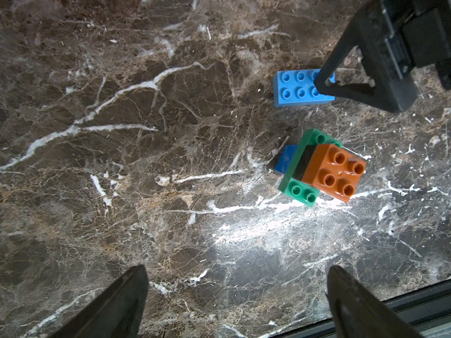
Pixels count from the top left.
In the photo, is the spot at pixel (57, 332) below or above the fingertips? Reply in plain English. The spot at pixel (57, 332) appears below the fingertips in the photo.
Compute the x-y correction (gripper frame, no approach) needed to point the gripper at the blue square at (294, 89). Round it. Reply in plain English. Go 3 in right and 3 in up.
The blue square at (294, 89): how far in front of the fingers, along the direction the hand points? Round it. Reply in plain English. 6 in more.
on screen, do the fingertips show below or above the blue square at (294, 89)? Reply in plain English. In the camera image, the fingertips are below the blue square at (294, 89).
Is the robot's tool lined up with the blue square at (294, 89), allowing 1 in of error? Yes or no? no
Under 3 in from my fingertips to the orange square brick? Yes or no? no
